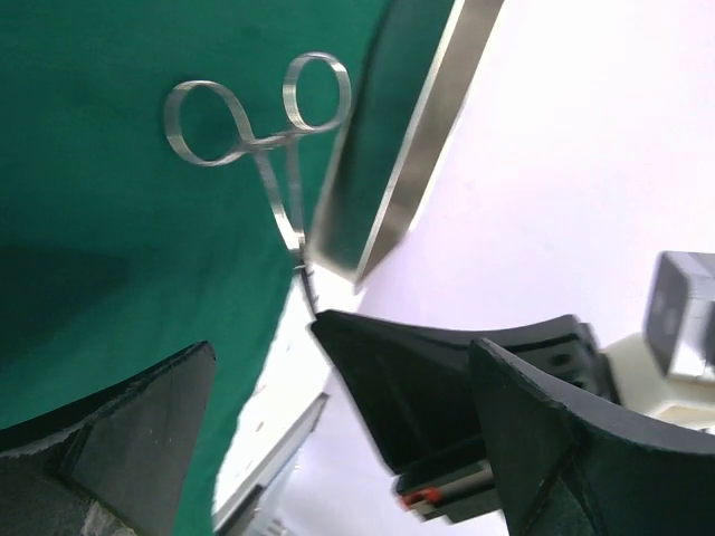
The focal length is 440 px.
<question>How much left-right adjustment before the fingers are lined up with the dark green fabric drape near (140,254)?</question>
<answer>7.0 cm to the left</answer>
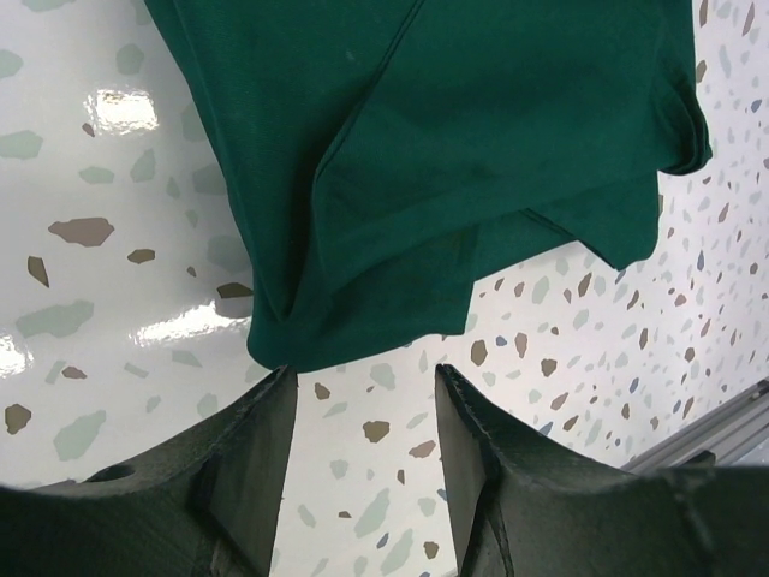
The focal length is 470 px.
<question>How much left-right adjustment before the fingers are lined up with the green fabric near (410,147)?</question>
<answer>1.6 cm to the right</answer>
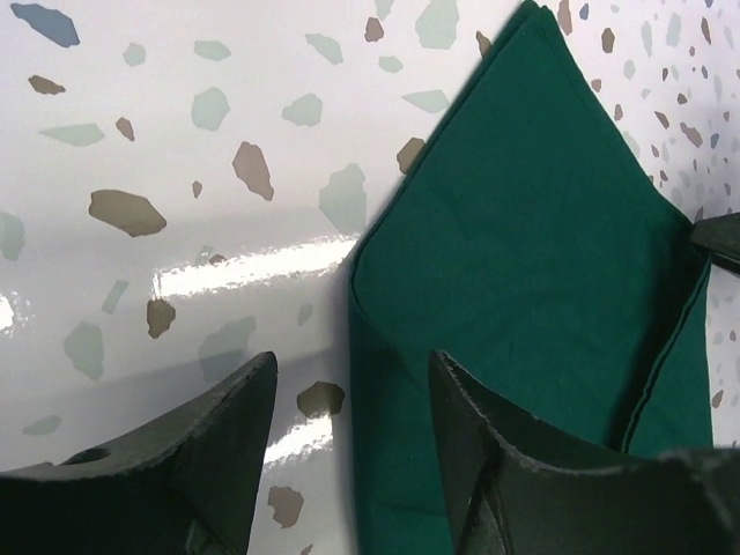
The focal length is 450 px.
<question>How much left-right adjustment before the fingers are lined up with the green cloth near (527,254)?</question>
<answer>8.3 cm to the right</answer>
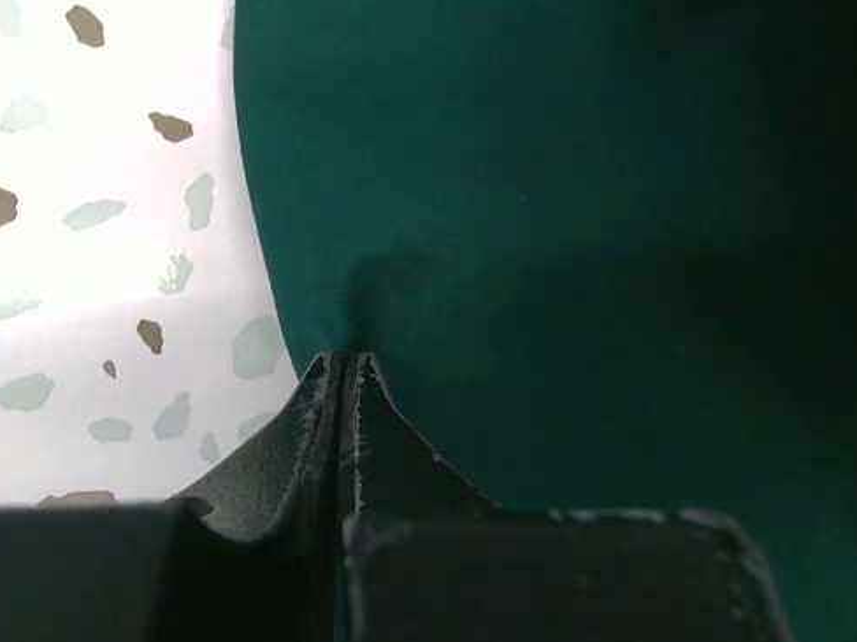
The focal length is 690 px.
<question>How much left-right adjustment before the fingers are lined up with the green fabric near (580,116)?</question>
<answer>6.4 cm to the right</answer>
